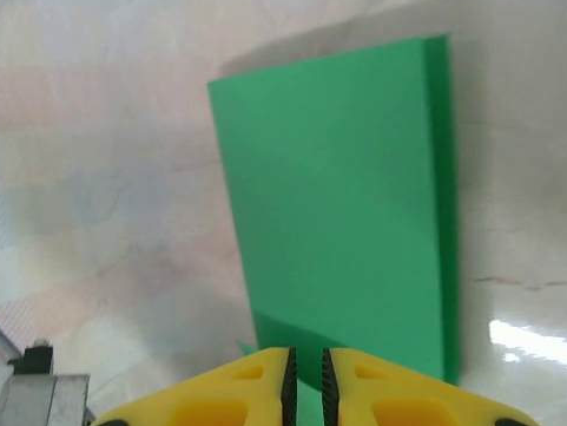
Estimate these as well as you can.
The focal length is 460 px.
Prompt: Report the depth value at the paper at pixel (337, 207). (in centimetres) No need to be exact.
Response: The camera is 14 cm from the paper at pixel (337, 207).

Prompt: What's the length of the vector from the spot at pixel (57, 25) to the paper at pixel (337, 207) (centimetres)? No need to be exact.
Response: It comes to 22 cm.

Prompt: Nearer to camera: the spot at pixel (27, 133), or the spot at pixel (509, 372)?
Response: The spot at pixel (509, 372).

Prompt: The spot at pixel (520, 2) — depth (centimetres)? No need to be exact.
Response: Close to 10 cm.

